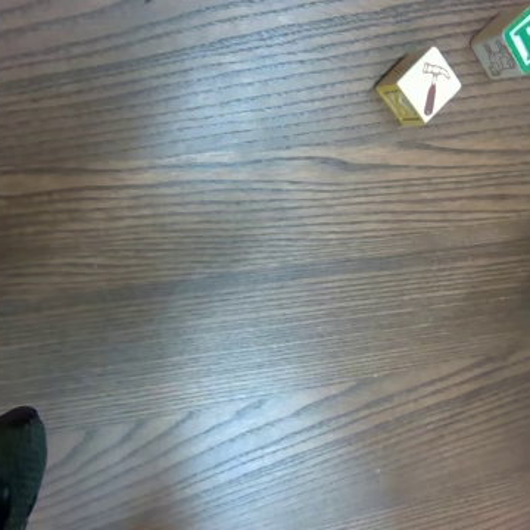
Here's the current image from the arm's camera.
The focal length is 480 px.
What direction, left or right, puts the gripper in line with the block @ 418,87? Right.
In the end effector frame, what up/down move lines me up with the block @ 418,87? Up by 4.5 cm.
